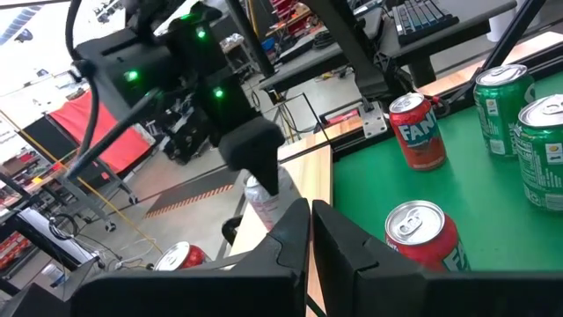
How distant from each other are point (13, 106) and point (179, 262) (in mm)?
5619

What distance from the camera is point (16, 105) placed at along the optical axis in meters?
4.266

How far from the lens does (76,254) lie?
297.3cm

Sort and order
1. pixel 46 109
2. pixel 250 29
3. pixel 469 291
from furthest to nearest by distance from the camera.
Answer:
1. pixel 46 109
2. pixel 250 29
3. pixel 469 291

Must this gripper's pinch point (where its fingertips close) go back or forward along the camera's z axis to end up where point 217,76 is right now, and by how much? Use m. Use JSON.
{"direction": "forward", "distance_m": 0.186}

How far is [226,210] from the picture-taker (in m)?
2.607

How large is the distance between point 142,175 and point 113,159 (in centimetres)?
53.7

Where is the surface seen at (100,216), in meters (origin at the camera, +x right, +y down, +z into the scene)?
(-2.347, 0.704, 3.616)

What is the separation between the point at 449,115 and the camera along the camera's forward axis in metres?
0.576

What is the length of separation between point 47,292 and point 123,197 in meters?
2.555

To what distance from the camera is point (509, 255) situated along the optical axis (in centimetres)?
31.7

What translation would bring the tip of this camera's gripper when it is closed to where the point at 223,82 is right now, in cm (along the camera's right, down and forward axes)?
(-7.4, -10.1, 18.9)

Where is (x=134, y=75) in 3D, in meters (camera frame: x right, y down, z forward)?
(-0.128, -0.073, 0.242)

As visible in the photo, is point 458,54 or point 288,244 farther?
point 458,54

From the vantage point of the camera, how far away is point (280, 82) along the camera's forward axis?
105.7 centimetres

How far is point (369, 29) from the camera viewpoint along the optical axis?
0.938m

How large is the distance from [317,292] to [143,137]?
5826 mm

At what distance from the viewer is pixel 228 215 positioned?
2525mm

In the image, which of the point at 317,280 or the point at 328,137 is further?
the point at 328,137

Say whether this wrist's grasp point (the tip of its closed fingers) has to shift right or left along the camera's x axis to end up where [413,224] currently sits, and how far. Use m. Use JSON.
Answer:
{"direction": "right", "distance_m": 0.111}

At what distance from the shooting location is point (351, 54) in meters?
0.526

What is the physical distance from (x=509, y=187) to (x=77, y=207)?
14.747 ft

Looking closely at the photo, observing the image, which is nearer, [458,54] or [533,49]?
[533,49]

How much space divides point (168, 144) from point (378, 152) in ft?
1.453

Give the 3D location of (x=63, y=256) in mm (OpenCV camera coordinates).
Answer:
(-2281, 989, 2917)

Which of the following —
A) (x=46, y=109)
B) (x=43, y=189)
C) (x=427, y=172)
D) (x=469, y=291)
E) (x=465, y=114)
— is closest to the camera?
(x=469, y=291)

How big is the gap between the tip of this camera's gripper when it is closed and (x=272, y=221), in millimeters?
274
